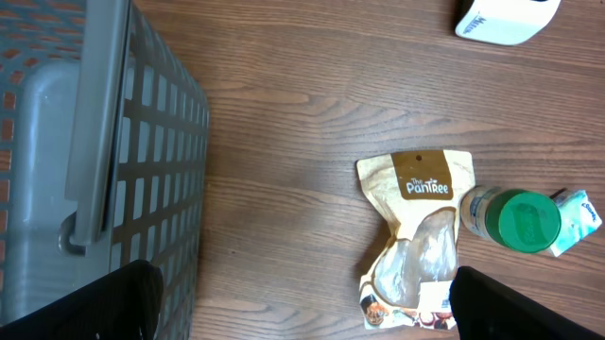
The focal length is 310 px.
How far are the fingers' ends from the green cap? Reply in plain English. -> 32.4 cm in a straight line.
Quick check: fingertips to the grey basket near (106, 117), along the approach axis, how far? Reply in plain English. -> About 5.7 cm, forward only.
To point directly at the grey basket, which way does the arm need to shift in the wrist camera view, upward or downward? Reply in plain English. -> Looks like up.
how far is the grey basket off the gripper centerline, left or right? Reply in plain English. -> Approximately 8.4 cm left.
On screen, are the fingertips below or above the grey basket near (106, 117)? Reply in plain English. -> The fingertips appear below the grey basket near (106, 117) in the 2D image.
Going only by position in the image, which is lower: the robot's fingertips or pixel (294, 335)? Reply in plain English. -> Pixel (294, 335) is lower in the image.
